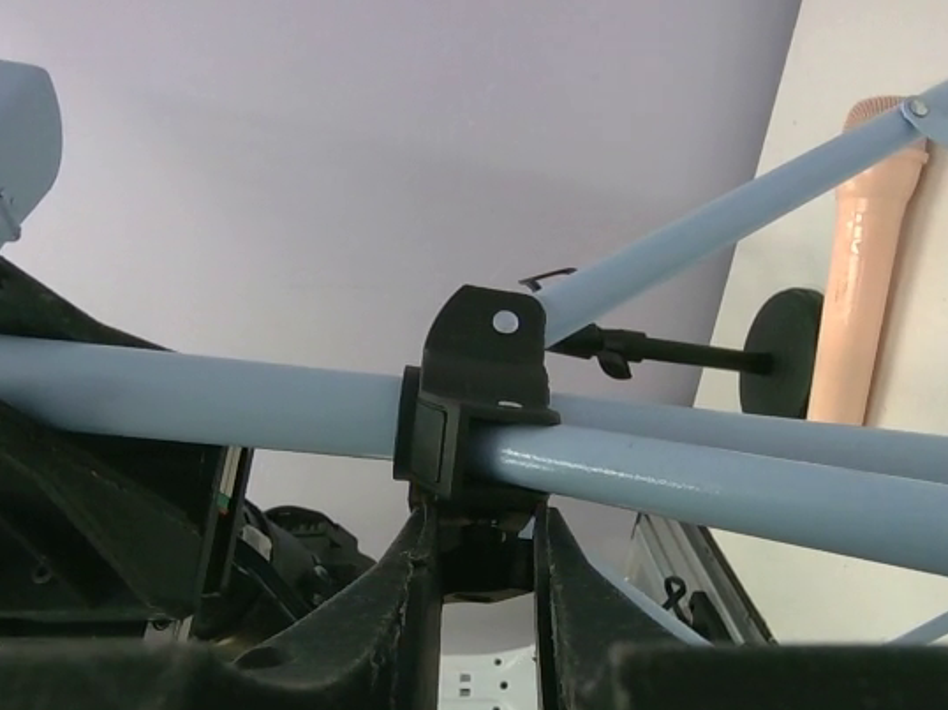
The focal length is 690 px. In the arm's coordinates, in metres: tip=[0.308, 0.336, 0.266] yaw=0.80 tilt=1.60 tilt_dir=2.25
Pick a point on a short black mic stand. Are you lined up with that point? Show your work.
Short black mic stand: pixel (785, 353)
Spot straight below the gripper: (494, 518)
Error right in the picture ≈ -0.139 m (measured in the arm's xy plane; from this camera angle, the point appears right of the landing spot)
Error up in the picture ≈ 0.298 m
Picture right, in the arm's axes = (cos(yaw), sin(yaw)) = (cos(0.80), sin(0.80)) = (0.697, 0.717)
Picture up, in the arm's axes = (-sin(yaw), cos(yaw)) = (-0.717, 0.697)
Move = error right × picture right + error up × picture up = -0.139 × (0.697, 0.717) + 0.298 × (-0.717, 0.697) = (-0.311, 0.108) m
Goal = tip + move = (0.308, 0.336) + (-0.311, 0.108) = (-0.003, 0.444) m
Length of the move = √((-0.311)² + 0.108²) = 0.329 m
Lined up (within 0.02 m)? 0.329 ≥ 0.02, so no
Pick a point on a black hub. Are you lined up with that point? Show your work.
Black hub: pixel (480, 379)
Spot straight below the gripper: (494, 518)
Error right in the picture ≈ 0.032 m (measured in the arm's xy plane; from this camera angle, the point appears left of the landing spot)
Error up in the picture ≈ 0.006 m
Picture right, in the arm's axes = (cos(yaw), sin(yaw)) = (cos(0.80), sin(0.80)) = (0.697, 0.717)
Picture up, in the arm's axes = (-sin(yaw), cos(yaw)) = (-0.717, 0.697)
Move = error right × picture right + error up × picture up = 0.032 × (0.697, 0.717) + 0.006 × (-0.717, 0.697) = (0.018, 0.027) m
Goal = tip + move = (0.308, 0.336) + (0.018, 0.027) = (0.326, 0.363) m
Length of the move = √(0.018² + 0.027²) = 0.032 m
Lined up (within 0.02 m)? 0.032 ≥ 0.02, so no
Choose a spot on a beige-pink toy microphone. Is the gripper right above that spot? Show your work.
Beige-pink toy microphone: pixel (867, 265)
Spot straight below the gripper: (494, 518)
Error right in the picture ≈ -0.042 m (measured in the arm's xy plane; from this camera angle, the point appears right of the landing spot)
Error up in the picture ≈ 0.253 m
Picture right, in the arm's axes = (cos(yaw), sin(yaw)) = (cos(0.80), sin(0.80)) = (0.697, 0.717)
Picture up, in the arm's axes = (-sin(yaw), cos(yaw)) = (-0.717, 0.697)
Move = error right × picture right + error up × picture up = -0.042 × (0.697, 0.717) + 0.253 × (-0.717, 0.697) = (-0.211, 0.146) m
Goal = tip + move = (0.308, 0.336) + (-0.211, 0.146) = (0.097, 0.482) m
Length of the move = √((-0.211)² + 0.146²) = 0.257 m
Lined up (within 0.02 m)? 0.257 ≥ 0.02, so no
